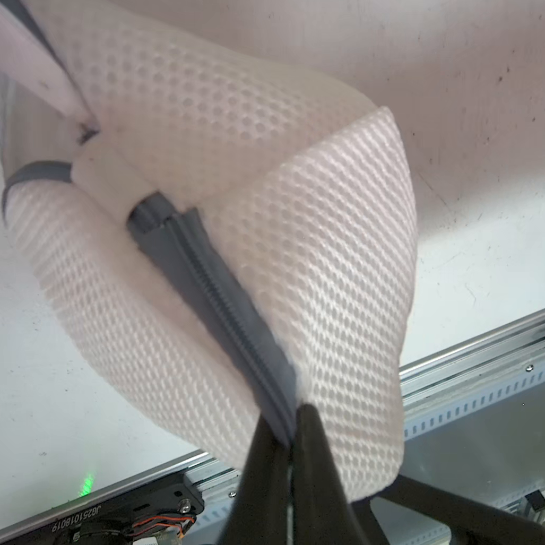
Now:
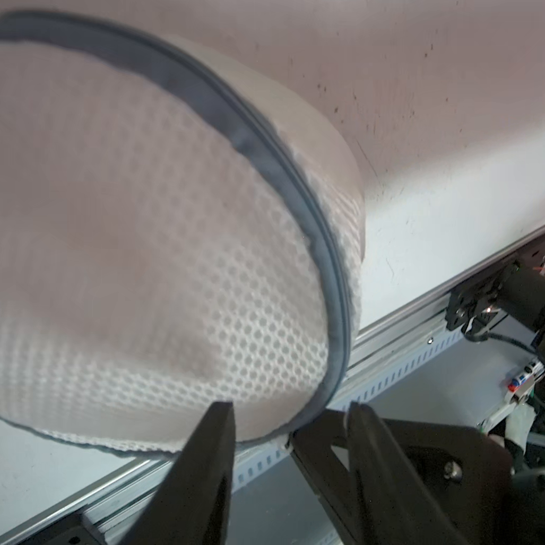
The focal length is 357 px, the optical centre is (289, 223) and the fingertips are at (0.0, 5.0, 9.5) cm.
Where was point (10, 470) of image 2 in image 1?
[131, 434]
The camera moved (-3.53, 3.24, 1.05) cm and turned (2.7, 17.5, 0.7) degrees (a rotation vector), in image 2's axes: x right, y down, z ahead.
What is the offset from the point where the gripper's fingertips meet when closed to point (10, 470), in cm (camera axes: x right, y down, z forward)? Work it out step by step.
Match in image 1: (131, 434)
Lens distortion: small
Without the rotation = (131, 434) rotated by (-2.7, -17.5, -0.7) degrees = (-31, 511)
Parallax in x = -31 - 10 = -41 px
Pixels from centre = -31 - 289 = -320 px
Depth = (focal length · move right - pixels from centre · move ahead) / parallax = (357 · (-3.53) - (-320) · 1.05) / (-41) = (-1260.21 - (-336)) / (-41) = -924.21 / (-41) = 22.5 cm
Right of the camera ≈ -17.7 cm
Down from the camera ≈ 14.7 cm
Offset = (right, down, depth) - fingertips = (-17.7, 14.7, 22.5) - (0.0, 5.0, 9.5) = (-17.7, 9.7, 13.0) cm
Would the fingertips close on that exact spot? no
